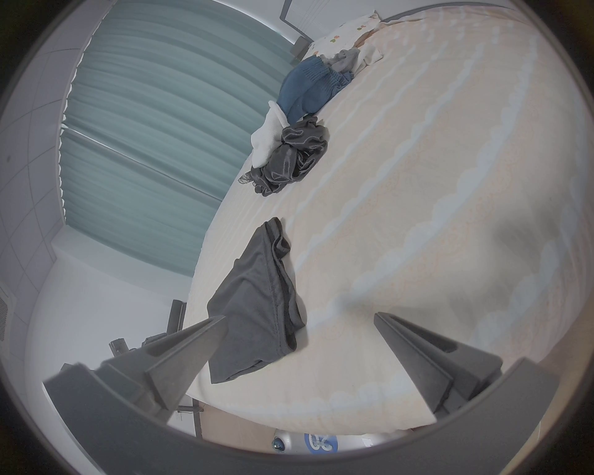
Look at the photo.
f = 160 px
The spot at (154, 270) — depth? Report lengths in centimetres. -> Estimated at 202.2 centimetres.
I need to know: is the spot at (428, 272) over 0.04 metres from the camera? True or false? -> true
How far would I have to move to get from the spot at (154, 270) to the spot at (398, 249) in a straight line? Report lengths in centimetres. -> About 307.7 centimetres apart.
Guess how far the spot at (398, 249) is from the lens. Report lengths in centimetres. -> Depth: 11.0 centimetres.
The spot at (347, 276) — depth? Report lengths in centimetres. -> 13.8 centimetres, roughly.
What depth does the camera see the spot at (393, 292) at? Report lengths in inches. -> The spot at (393, 292) sits about 4.0 inches away.
